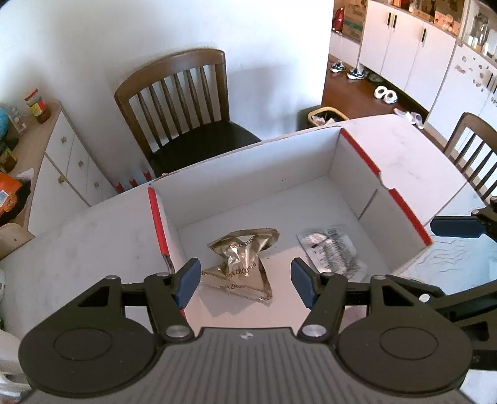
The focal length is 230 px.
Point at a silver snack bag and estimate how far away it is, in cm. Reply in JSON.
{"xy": [240, 275], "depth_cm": 27.4}
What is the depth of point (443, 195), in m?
0.360
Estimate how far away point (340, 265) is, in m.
0.288
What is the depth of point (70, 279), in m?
0.305
